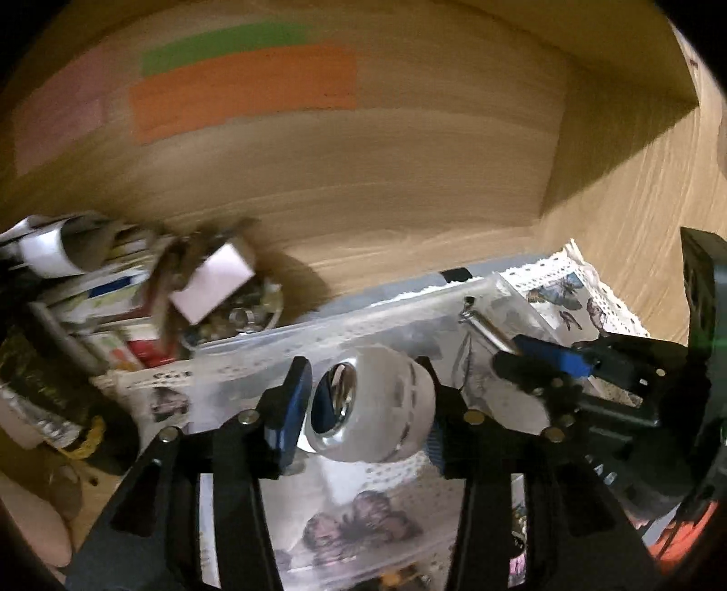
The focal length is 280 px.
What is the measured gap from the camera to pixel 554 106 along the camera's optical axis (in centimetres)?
25.8

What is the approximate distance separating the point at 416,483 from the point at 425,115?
32.9cm

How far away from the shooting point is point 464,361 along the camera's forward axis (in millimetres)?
251

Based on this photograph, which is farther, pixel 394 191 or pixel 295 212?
pixel 394 191

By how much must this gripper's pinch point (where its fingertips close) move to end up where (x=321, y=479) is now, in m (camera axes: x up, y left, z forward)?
(-0.098, 0.031, 0.037)

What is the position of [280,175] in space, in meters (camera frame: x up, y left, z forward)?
(0.111, 0.078, 0.237)

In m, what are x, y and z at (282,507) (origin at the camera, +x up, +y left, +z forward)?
(-0.149, 0.057, 0.148)

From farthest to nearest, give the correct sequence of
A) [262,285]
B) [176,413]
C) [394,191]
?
[394,191] → [262,285] → [176,413]

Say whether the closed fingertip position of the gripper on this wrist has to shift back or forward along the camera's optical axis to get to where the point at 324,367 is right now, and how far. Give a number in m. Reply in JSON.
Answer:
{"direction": "forward", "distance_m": 0.111}

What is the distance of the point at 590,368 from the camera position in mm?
120

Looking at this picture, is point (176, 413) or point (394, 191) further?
point (394, 191)

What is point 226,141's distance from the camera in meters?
0.20

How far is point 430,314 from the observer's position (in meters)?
0.29

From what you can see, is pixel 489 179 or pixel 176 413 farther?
pixel 489 179

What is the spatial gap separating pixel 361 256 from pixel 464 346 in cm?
15.5

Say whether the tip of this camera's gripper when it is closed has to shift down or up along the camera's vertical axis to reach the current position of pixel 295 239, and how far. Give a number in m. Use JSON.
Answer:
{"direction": "up", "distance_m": 0.092}

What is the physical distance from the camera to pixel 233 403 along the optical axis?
20.7 centimetres

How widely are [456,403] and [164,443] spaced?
0.10 metres

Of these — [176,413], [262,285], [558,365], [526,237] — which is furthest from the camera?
[526,237]

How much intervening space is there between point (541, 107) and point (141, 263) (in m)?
0.47

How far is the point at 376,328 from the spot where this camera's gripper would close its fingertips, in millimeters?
146

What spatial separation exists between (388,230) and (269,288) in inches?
5.98

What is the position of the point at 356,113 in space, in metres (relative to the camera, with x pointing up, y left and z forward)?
(0.167, 0.008, 0.221)

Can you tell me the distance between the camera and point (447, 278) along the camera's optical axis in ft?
1.10

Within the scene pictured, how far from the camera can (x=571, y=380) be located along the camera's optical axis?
0.375 feet

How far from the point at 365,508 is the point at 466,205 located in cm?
34.5

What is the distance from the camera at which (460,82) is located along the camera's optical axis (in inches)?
8.71
